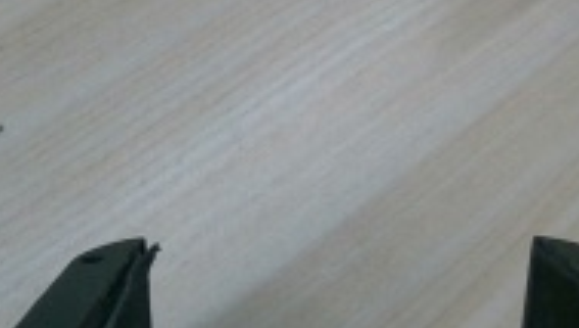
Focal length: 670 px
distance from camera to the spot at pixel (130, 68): 14.8 centimetres.
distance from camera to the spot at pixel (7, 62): 14.5 centimetres.
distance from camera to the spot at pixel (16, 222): 13.2 centimetres.
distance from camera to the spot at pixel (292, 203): 14.2 centimetres.
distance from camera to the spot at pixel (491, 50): 16.5 centimetres.
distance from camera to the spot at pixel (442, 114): 15.6 centimetres.
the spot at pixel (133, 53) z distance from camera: 15.0 centimetres.
